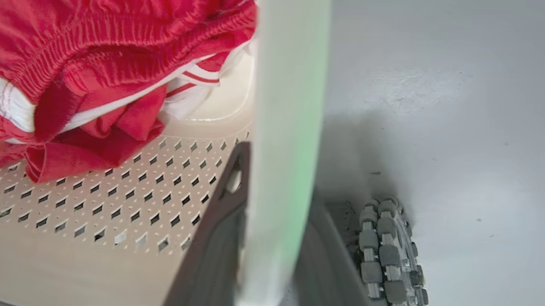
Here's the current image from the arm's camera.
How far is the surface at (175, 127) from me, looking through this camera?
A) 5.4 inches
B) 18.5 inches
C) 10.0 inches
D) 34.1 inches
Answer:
C) 10.0 inches
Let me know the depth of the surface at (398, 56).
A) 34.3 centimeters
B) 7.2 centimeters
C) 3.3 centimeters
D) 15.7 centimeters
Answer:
A) 34.3 centimeters
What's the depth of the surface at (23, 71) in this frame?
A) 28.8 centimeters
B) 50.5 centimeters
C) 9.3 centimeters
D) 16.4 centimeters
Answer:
D) 16.4 centimeters
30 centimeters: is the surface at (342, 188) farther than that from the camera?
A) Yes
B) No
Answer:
A) Yes
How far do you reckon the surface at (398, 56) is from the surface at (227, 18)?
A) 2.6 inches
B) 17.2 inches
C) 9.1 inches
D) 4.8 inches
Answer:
C) 9.1 inches
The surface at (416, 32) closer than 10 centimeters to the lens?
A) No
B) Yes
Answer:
A) No
